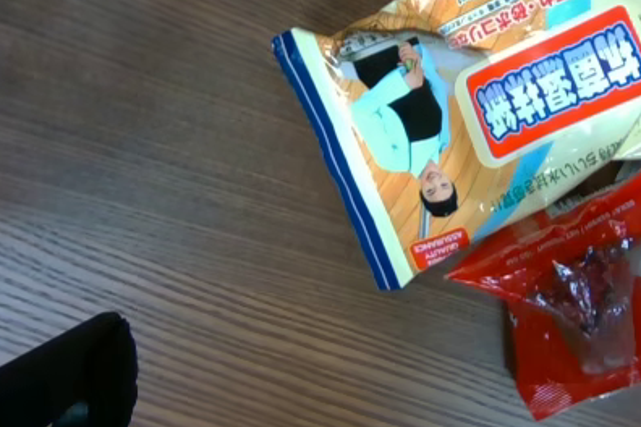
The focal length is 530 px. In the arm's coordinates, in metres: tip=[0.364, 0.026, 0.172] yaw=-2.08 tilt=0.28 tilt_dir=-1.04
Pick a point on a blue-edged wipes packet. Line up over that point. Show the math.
Blue-edged wipes packet: pixel (528, 120)
Spot straight below the gripper: (348, 160)
Error right in the image ≈ 0.086 m
Error up in the image ≈ 0.017 m
Image right, in the arm's axes = (cos(yaw), sin(yaw)) = (cos(-2.08), sin(-2.08)) = (-0.487, -0.873)
Image up, in the arm's axes = (-sin(yaw), cos(yaw)) = (0.873, -0.487)
Move = error right × image right + error up × image up = 0.086 × (-0.487, -0.873) + 0.017 × (0.873, -0.487) = (-0.027, -0.083) m
Target = tip + move = (0.364, 0.026) + (-0.027, -0.083) = (0.337, -0.057) m
Length of the move = √((-0.027)² + (-0.083)²) = 0.087 m
Already lined up (within 0.02 m)? 0.087 ≥ 0.02, so no
